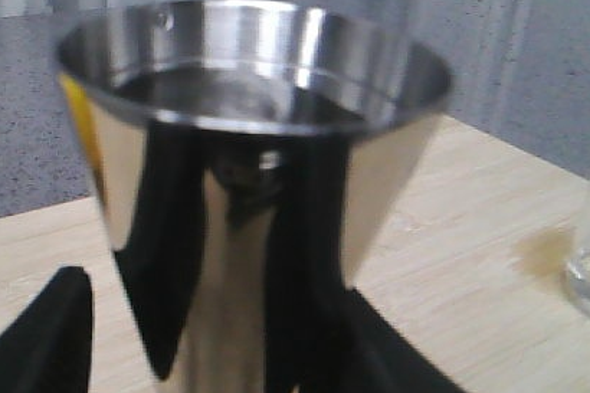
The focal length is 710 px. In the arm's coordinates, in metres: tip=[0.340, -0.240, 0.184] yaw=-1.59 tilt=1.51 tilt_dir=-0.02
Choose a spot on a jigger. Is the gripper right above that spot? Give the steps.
Jigger: at (253, 133)
Spot straight below the gripper: (199, 316)
Offset right in the image ≈ 0.000 m
Offset up in the image ≈ -0.036 m, after correcting for the viewing angle (in raw pixels, the point is above the landing spot)
Image right, in the arm's axes = (cos(yaw), sin(yaw)) = (cos(-1.59), sin(-1.59)) = (-0.019, -1.000)
Image up, in the arm's axes = (-sin(yaw), cos(yaw)) = (1.000, -0.019)
Move = offset right × image right + offset up × image up = 0.000 × (-0.019, -1.000) + (-0.036) × (1.000, -0.019) = (-0.036, 0.001) m
Target = tip + move = (0.340, -0.240) + (-0.036, 0.001) = (0.304, -0.239) m
Distance to move = √((-0.036)² + 0.001²) = 0.036 m
Lined up (within 0.02 m)? 0.036 ≥ 0.02, so no
